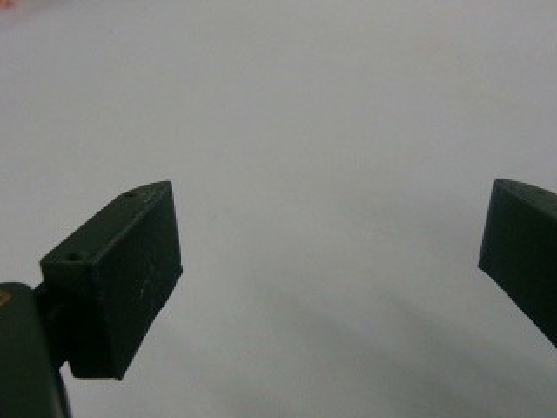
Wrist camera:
[request] At what distance from the camera does point (82, 399) appear?
A. 3.8 centimetres
B. 7.0 centimetres
C. 12.9 centimetres
D. 23.5 centimetres
[reply] C
[request] Point (523, 225) and point (347, 77): which one is nearer to the camera?
A. point (523, 225)
B. point (347, 77)
[reply] A
[request] I want to know how far point (502, 321) is from the camera.
A. 6.1 centimetres
B. 11.9 centimetres
C. 23.2 centimetres
[reply] B
[request] Point (545, 343) is how far from the camera?
A. 7.4 centimetres
B. 4.9 centimetres
C. 17.1 centimetres
D. 11.2 centimetres
[reply] D
[request] How far does the camera sit from point (155, 117)?
A. 12.7 centimetres
B. 23.4 centimetres
C. 43.3 centimetres
[reply] B
[request] What distance separates point (79, 335) from the camera?
A. 11.7 centimetres
B. 19.0 centimetres
C. 7.2 centimetres
[reply] C
[request] For the log: distance between point (82, 399) and point (523, 225)?
A. 3.6 centimetres
B. 28.1 centimetres
C. 14.2 centimetres
D. 7.2 centimetres
[reply] C
[request] How far is point (347, 77) away from point (545, 343)?
A. 36.0 centimetres
B. 17.7 centimetres
[reply] B
